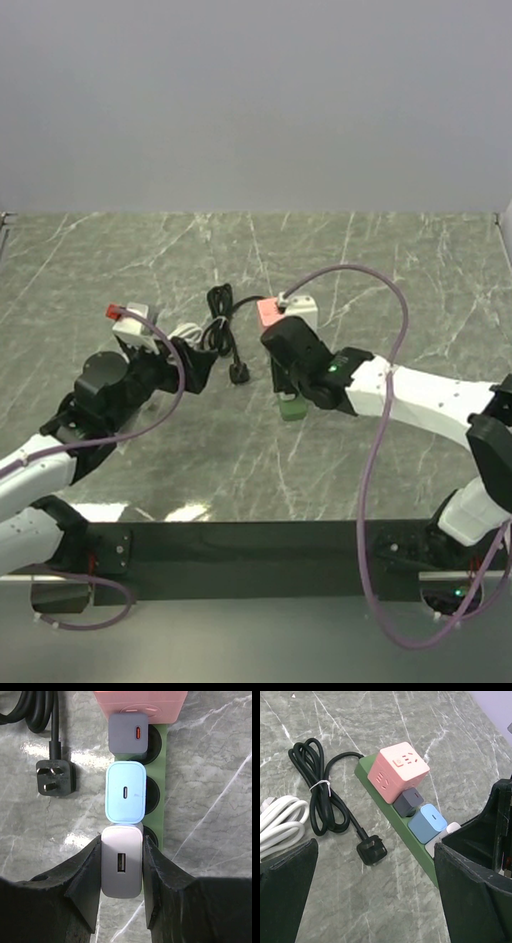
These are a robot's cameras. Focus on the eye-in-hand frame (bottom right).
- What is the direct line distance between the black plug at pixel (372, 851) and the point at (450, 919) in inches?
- 7.6 inches
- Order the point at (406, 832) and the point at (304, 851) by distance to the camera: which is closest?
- the point at (304, 851)
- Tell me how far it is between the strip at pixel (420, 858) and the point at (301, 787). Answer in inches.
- 8.3 inches
